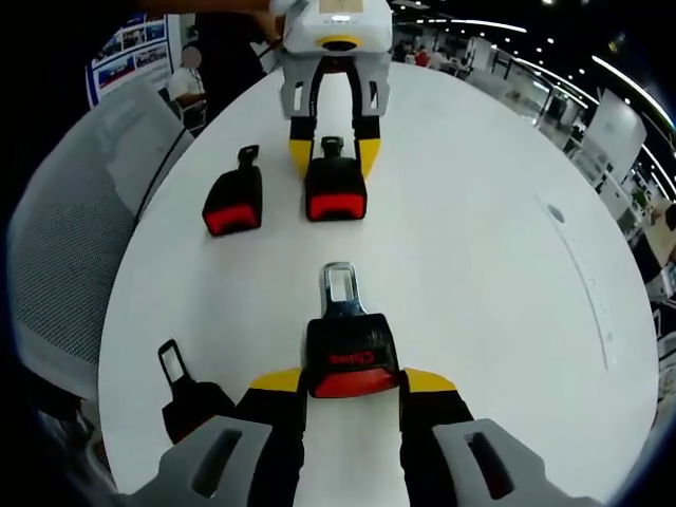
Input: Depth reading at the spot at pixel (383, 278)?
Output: about 6.7 inches
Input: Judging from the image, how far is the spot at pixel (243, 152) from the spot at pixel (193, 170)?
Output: about 3.4 inches
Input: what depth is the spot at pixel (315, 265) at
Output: about 6.8 inches
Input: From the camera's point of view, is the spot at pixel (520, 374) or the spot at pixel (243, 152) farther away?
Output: the spot at pixel (243, 152)
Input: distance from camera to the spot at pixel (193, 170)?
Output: about 9.6 inches
